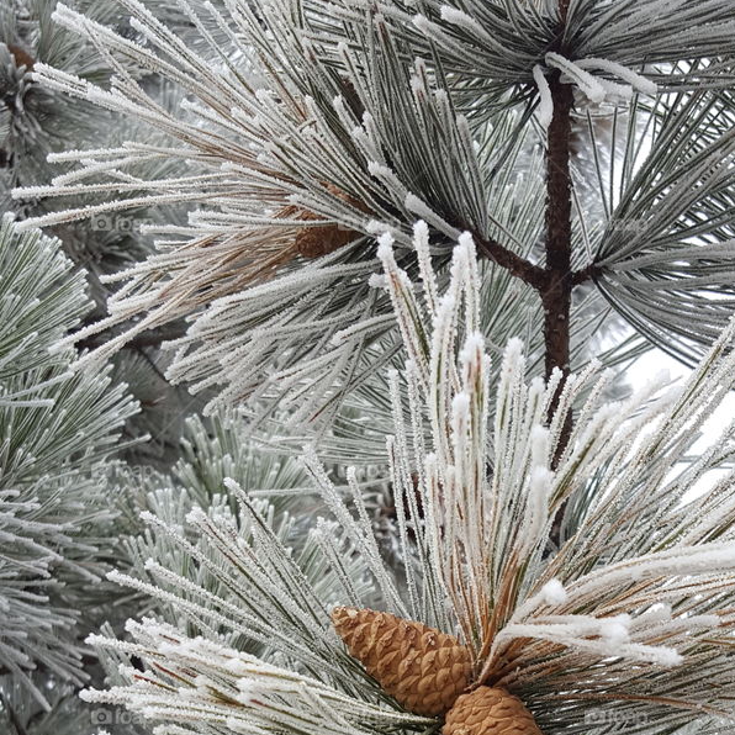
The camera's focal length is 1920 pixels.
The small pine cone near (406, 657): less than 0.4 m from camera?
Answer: no
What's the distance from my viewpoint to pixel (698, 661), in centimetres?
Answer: approx. 61.4 cm
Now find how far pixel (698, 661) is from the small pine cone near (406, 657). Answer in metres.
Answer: approx. 0.095 m
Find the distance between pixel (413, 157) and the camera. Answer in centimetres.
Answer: approx. 75.6 cm
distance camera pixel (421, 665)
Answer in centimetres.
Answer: approx. 63.0 cm
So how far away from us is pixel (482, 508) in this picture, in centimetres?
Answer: approx. 60.0 cm
